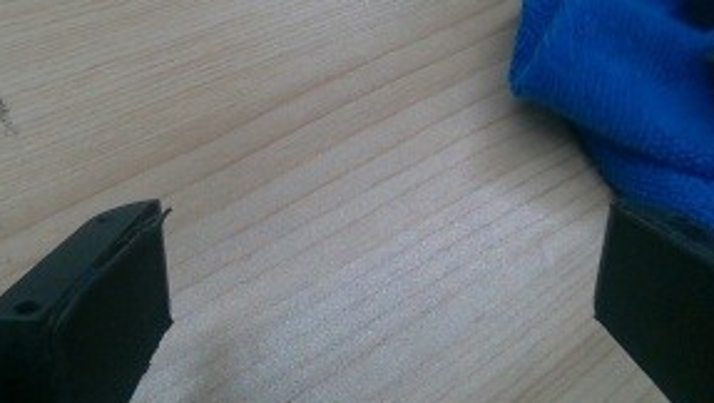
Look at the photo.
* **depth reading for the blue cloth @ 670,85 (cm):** 14.4
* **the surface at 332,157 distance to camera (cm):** 15.4
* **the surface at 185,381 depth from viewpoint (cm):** 12.1
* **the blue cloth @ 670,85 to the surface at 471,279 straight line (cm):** 7.2
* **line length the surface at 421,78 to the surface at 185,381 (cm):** 11.2
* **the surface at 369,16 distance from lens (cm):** 18.4
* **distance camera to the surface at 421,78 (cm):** 17.1
